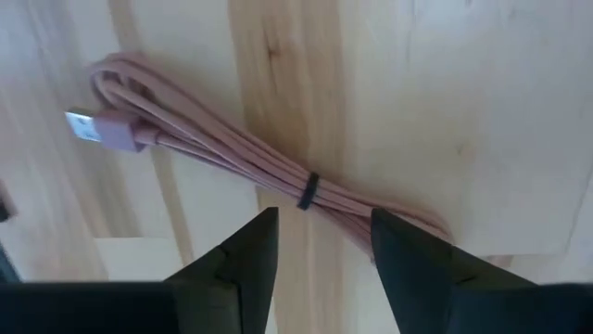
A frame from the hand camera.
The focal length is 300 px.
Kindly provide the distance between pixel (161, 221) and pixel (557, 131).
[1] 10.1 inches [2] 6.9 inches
2

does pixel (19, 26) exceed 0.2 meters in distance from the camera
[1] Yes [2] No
2

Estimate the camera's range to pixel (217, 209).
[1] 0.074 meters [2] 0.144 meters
2

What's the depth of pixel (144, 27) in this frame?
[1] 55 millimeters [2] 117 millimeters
2

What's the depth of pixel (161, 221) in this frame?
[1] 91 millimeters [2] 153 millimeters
2

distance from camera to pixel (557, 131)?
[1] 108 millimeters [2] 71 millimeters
1

